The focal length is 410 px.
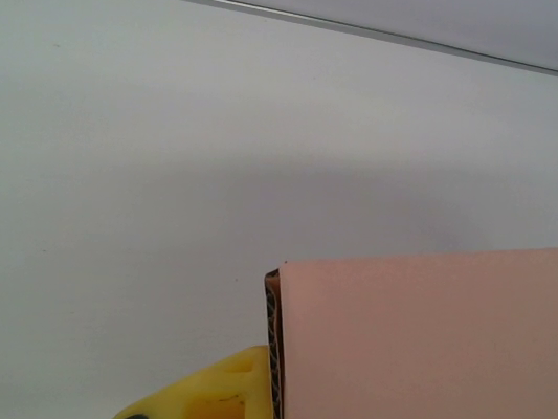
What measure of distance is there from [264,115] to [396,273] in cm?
27.7

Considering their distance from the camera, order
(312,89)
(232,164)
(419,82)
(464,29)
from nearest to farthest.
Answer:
1. (232,164)
2. (312,89)
3. (419,82)
4. (464,29)

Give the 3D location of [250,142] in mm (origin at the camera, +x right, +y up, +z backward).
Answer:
(-21, 50, -312)

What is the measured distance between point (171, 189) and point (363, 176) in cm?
15.3

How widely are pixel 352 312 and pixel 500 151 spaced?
1.359 ft

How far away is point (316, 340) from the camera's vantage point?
6.4 cm

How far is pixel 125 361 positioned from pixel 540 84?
0.581m

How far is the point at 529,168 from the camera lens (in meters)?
0.415

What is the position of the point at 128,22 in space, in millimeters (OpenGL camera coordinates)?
(-128, 158, -346)

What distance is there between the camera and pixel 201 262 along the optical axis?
9.63 inches

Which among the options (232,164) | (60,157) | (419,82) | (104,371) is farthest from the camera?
(419,82)

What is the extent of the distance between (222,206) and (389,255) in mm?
124

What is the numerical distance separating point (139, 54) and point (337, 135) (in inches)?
6.84

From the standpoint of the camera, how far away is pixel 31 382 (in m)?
0.184

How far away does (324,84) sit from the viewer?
1.258 ft

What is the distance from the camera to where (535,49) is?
20.96 inches

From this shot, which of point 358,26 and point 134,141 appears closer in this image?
point 134,141

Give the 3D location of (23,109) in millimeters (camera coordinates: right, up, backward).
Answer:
(-167, 65, -265)

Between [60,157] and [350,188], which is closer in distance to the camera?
[60,157]

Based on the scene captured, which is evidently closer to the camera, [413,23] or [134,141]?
[134,141]

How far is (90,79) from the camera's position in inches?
11.71

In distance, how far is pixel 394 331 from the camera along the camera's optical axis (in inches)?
2.58

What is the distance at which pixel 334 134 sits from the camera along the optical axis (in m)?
0.349
